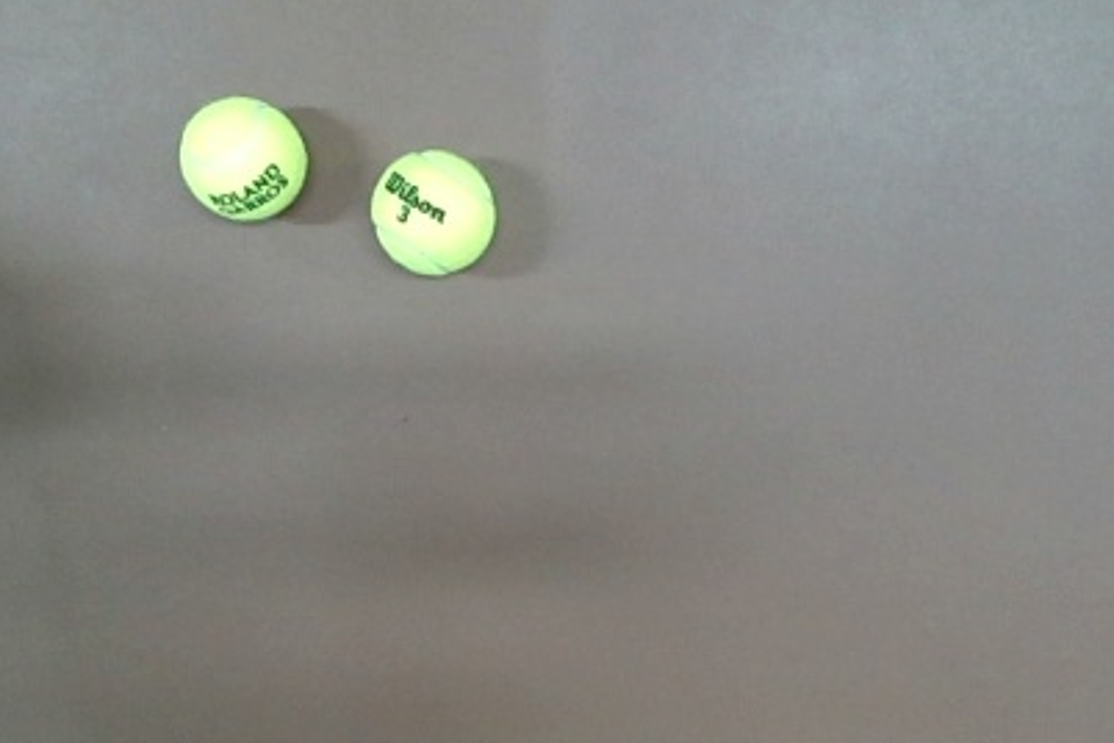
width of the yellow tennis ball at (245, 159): 6.7 centimeters.
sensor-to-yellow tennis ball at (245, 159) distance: 58.3 centimeters.
